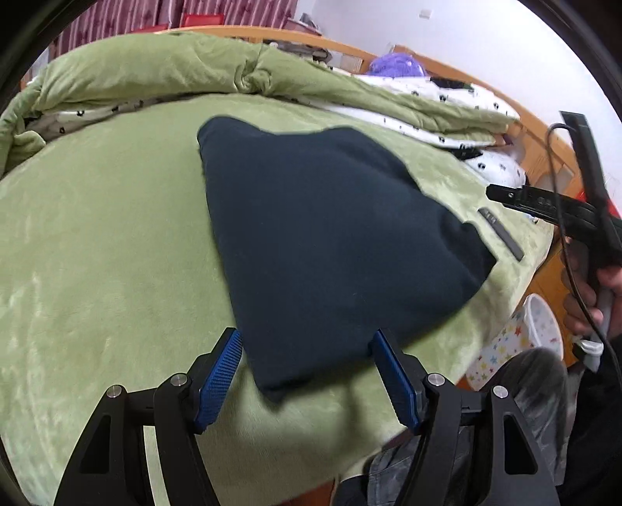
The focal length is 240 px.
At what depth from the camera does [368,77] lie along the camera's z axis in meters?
0.676

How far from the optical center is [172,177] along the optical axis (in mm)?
246

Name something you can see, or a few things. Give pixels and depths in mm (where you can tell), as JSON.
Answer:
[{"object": "green bed blanket", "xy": [97, 253]}, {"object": "dark navy garment", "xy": [331, 241], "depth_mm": 160}]

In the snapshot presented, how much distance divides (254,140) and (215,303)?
0.164m

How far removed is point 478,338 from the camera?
213 mm

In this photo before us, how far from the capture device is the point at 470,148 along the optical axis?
0.620m

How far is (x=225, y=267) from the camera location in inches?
6.36

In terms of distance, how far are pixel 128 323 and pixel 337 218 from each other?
0.580 ft

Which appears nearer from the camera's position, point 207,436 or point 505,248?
point 207,436

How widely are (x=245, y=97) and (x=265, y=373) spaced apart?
2.145 feet

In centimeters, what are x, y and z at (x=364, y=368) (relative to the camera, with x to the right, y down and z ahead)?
(4.3, 7.3, 16.7)

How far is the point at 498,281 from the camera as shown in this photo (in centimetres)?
28.1

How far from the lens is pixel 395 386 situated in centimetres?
8.1

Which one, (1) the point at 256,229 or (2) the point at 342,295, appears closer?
(2) the point at 342,295

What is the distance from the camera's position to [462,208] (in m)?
0.380

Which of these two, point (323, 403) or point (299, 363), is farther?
point (323, 403)

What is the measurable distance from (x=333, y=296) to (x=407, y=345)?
9.7cm

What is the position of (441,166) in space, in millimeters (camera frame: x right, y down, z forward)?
(345, -268, 504)
